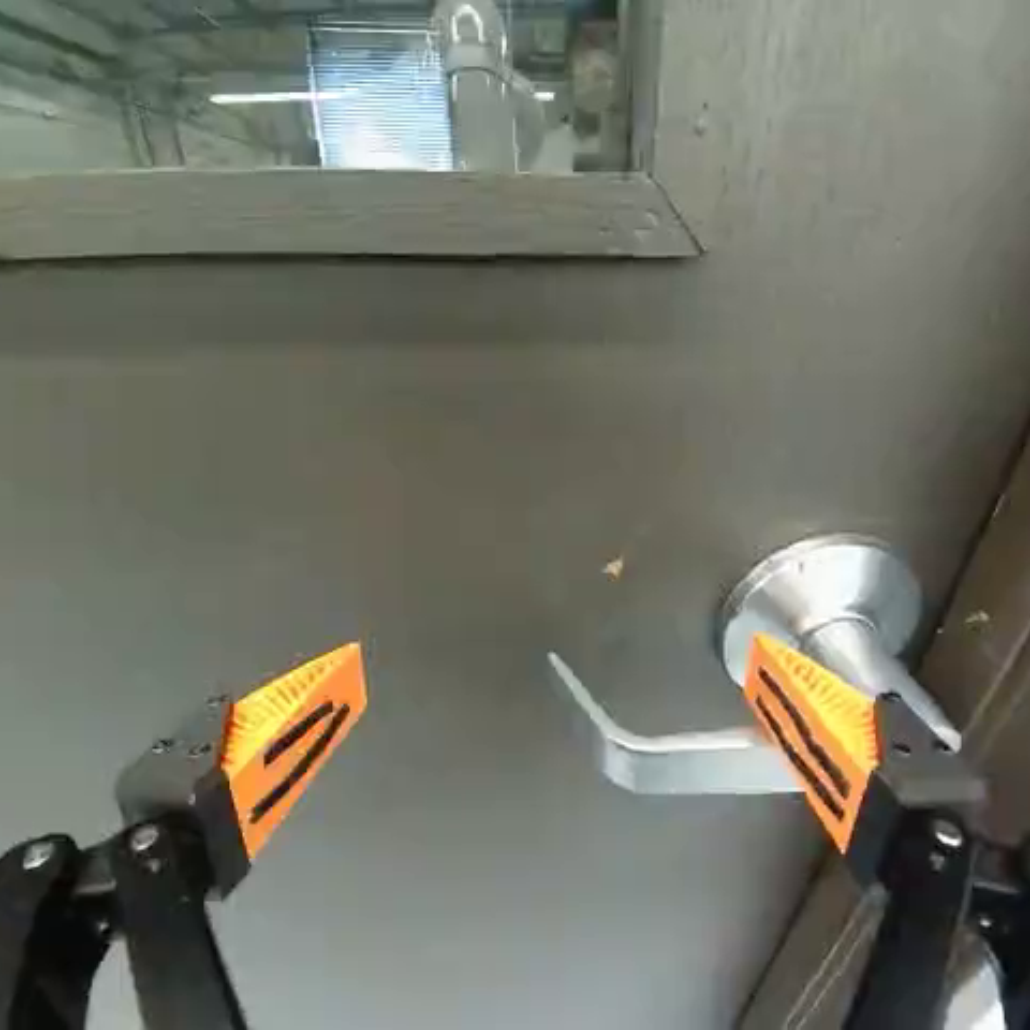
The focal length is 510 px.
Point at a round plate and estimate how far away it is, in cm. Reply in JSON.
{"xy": [818, 580], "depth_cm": 20.6}
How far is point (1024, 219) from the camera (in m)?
0.153
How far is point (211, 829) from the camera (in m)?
0.111
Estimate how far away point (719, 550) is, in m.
0.206
